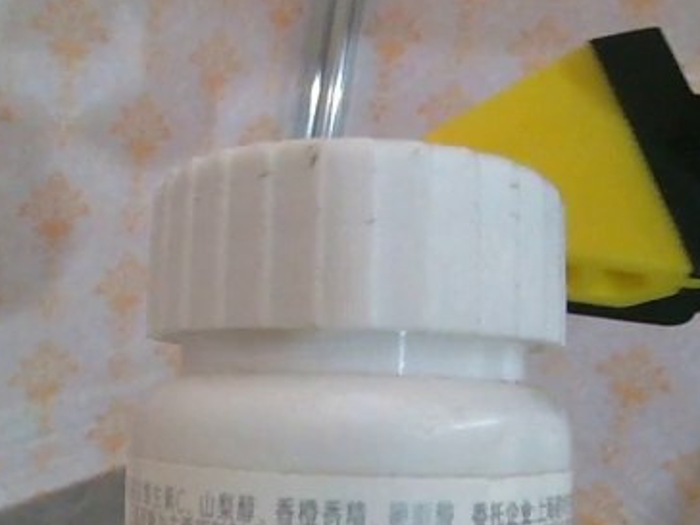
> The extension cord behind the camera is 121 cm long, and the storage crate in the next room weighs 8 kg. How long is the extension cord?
121 cm
> Say how far the point at [418, 14] is from the point at [672, 437].
About 0.428m.
> Is it more than 0.03m from the camera to the ribbed white cap @ [356, 237]? Write 1 for yes and 0 for no.
1
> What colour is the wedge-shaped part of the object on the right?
Bright yellow
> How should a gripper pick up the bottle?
Close the jaws gently around its sides and keep it upright while lifting.
> Distance from the point at [422, 224] to the ribbed white cap @ [356, 237]?
About 0.005m.
> Verify: the point at [418, 14] has smaller depth from the camera than the point at [104, 364]. Write 1 for yes and 0 for no.
0
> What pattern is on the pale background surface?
Repeating orange floral motifs
